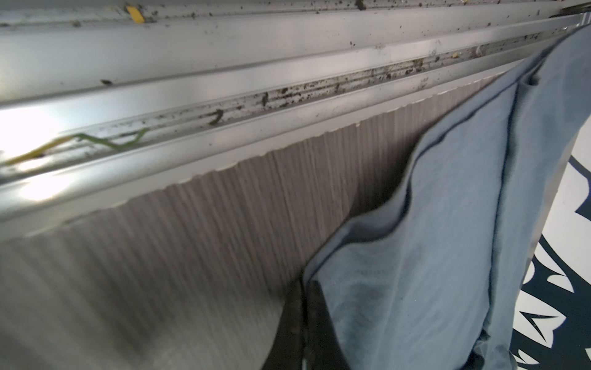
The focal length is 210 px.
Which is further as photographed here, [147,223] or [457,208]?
[457,208]

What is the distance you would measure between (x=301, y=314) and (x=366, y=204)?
0.186ft

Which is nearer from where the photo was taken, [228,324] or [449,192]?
[228,324]

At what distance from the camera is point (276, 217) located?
0.081 m

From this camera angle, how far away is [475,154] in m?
0.134

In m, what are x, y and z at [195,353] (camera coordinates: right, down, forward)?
(-0.041, 0.063, 0.079)

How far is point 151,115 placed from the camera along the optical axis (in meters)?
0.070

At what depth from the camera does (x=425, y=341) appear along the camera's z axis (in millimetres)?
179

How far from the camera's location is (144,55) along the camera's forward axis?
82 millimetres

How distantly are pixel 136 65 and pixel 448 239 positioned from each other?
19.7cm

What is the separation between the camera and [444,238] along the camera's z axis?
0.141 m

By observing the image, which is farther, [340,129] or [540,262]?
[540,262]

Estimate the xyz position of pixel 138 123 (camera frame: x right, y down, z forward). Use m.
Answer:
(-0.058, -0.018, 0.073)

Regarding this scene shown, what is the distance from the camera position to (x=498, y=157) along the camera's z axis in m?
0.154

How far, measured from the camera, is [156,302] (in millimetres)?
67

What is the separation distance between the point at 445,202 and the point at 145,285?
0.154 metres
